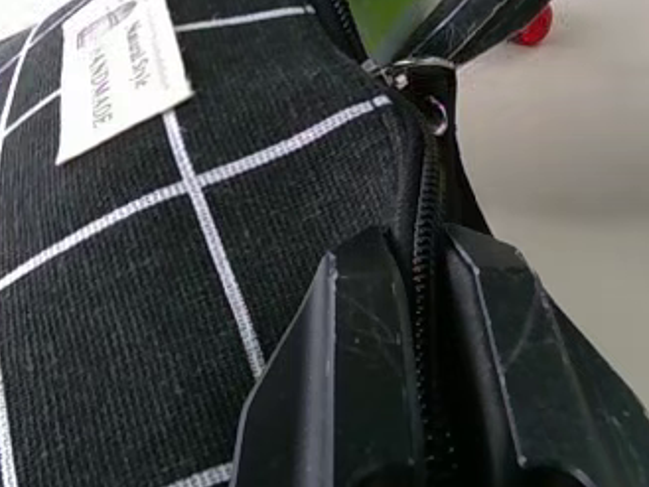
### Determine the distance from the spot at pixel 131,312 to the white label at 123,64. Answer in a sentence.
I'd say 6.4 cm.

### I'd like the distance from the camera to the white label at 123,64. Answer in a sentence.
The depth is 15.8 cm.

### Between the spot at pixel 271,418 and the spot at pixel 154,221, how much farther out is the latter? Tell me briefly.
5.8 cm.

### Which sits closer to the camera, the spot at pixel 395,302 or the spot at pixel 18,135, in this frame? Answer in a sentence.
The spot at pixel 395,302 sits closer.

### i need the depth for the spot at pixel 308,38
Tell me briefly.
About 14.1 cm.

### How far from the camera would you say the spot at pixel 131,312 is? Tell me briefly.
Close to 11.7 cm.

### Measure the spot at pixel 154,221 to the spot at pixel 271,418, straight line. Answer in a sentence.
I get 6.5 cm.

